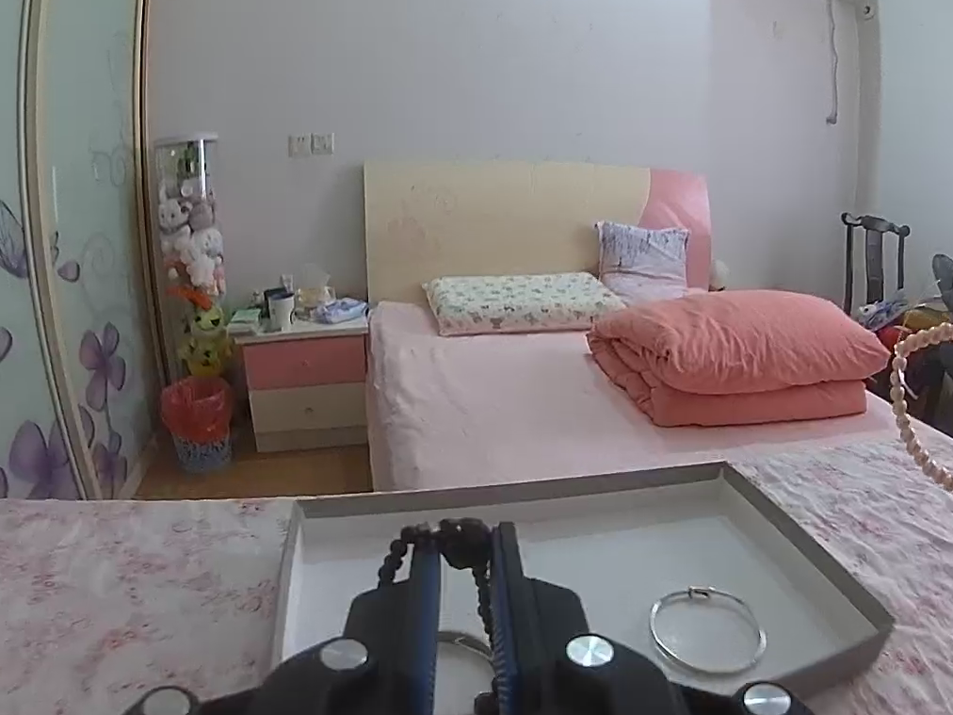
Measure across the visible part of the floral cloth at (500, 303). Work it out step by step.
Real span ~ 65.9 cm
Edge pixels: (431, 306), (621, 299)
Span in pixels = sqrt((621 - 431)**2 + (306 - 299)**2) = 190 px
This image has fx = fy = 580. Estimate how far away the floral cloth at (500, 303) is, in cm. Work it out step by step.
Depth = focal length * real span / span in pixels = 580 * 65.9 / 190 = 201.2 cm
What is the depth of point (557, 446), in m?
1.187
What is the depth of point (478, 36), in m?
1.954
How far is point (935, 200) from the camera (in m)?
1.974
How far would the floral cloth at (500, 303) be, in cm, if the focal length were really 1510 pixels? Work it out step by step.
Depth = focal length * real span / span in pixels = 1510 * 65.9 / 190 = 523.7 cm
